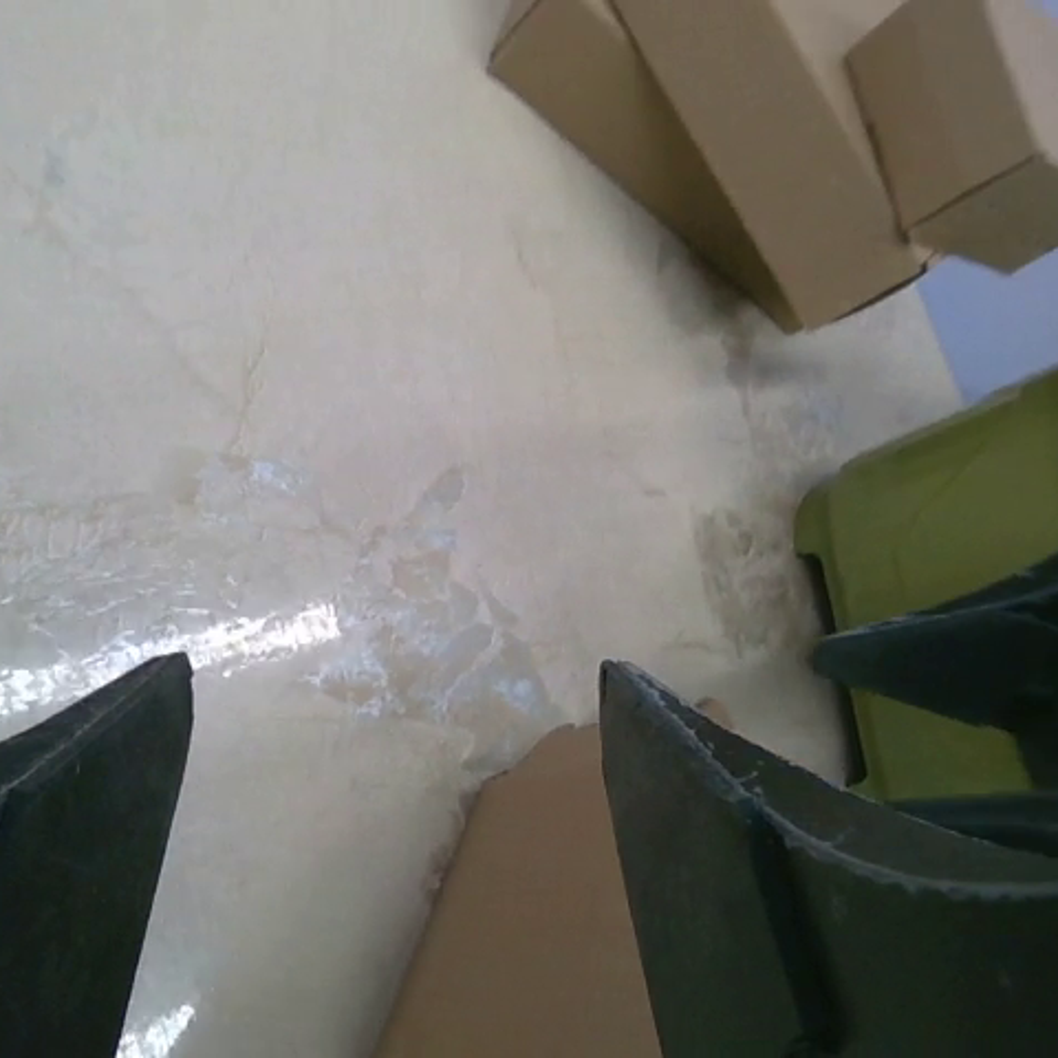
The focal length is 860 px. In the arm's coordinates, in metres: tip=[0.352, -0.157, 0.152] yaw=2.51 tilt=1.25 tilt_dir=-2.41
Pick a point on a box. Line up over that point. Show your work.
Box: pixel (990, 133)
Where the gripper would land: (152, 752)
Offset right in the picture: about 0.277 m
Offset up in the picture: about 0.260 m
Picture right, in the arm's axes = (cos(yaw), sin(yaw)) = (cos(2.51), sin(2.51)) = (-0.807, 0.590)
Picture up, in the arm's axes = (-sin(yaw), cos(yaw)) = (-0.590, -0.807)
Move = offset right * picture right + offset up * picture up = 0.277 * (-0.807, 0.590) + 0.260 * (-0.590, -0.807) = (-0.377, -0.046) m
New position = tip + move = (0.352, -0.157) + (-0.377, -0.046) = (-0.025, -0.203) m
Length of the move = sqrt((-0.377)^2 + (-0.046)^2) = 0.380 m
Lined up to begin with (within 0.02 m)? 0.380 >= 0.02, so no
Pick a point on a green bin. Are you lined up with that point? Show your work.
Green bin: pixel (942, 512)
Where the gripper would land: (152, 752)
Offset right in the picture: about 0.345 m
Offset up in the picture: about 0.127 m
Picture right, in the arm's axes = (cos(yaw), sin(yaw)) = (cos(2.51), sin(2.51)) = (-0.807, 0.590)
Picture up, in the arm's axes = (-sin(yaw), cos(yaw)) = (-0.590, -0.807)
Move = offset right * picture right + offset up * picture up = 0.345 * (-0.807, 0.590) + 0.127 * (-0.590, -0.807) = (-0.353, 0.101) m
New position = tip + move = (0.352, -0.157) + (-0.353, 0.101) = (-0.001, -0.056) m
Length of the move = sqrt((-0.353)^2 + 0.101^2) = 0.367 m
Lined up (within 0.02 m)? 0.367 >= 0.02, so no
